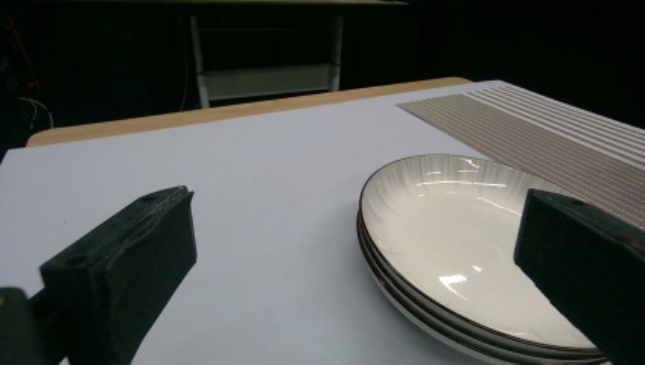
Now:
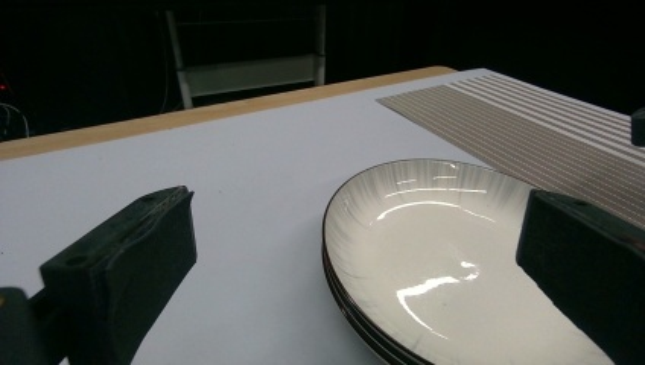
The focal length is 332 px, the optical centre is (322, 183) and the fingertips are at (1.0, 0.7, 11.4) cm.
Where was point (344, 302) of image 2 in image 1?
[384, 272]
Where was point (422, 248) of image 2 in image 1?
[448, 232]
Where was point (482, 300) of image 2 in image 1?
[506, 278]
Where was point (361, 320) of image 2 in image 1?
[400, 286]
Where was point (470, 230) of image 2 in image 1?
[492, 219]
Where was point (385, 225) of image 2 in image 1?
[413, 211]
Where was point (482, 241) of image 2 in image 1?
[504, 229]
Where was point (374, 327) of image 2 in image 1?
[413, 288]
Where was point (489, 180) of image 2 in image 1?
[508, 175]
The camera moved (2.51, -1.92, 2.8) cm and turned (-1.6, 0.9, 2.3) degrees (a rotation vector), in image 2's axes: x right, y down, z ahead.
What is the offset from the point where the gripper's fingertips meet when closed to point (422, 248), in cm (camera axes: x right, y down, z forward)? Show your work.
In image 1: (448, 232)
Lens distortion: small
Corrected for the turn = (448, 232) rotated by (1.6, -0.9, -2.3) degrees = (443, 217)
Shift in y = 217 - 248 = -31 px
Pixels from centre = 217 - 183 = 34 px
Depth = (focal length * move down - pixels from centre * move ahead) / shift = (332 * (-1.92) - 34 * 2.8) / (-31) = (-637.44 - 95.2) / (-31) = -732.64 / (-31) = 23.6 cm
Right of the camera = (x - centre x) * depth / focal length = (422 - 322) * 23.6 / 332 = 7.1 cm
Down from the camera = (y - centre y) * depth / focal length = (248 - 183) * 23.6 / 332 = 4.6 cm
From the fingertips = (right, down, depth) - fingertips = (7.1, 4.6, 23.6) - (1.0, 0.7, 11.4) = (6.1, 3.9, 12.2) cm
Between the fingers? no
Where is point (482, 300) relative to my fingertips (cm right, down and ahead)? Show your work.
In image 1: (506, 278)
Lens distortion: small
Corrected for the turn = (506, 278) rotated by (1.6, -0.9, -2.3) degrees = (501, 260)
Shift in y = 260 - 300 = -40 px
Pixels from centre = 260 - 183 = 77 px
Depth = (focal length * move down - pixels from centre * move ahead) / shift = (332 * (-1.92) - 77 * 2.8) / (-40) = (-637.44 - 215.6) / (-40) = -853.04 / (-40) = 21.3 cm
Right of the camera: about 10.4 cm
Down from the camera: about 7.6 cm
From the fingertips = (right, down, depth) - fingertips = (10.4, 7.6, 21.3) - (1.0, 0.7, 11.4) = (9.4, 6.9, 9.9) cm
Between the fingers? no
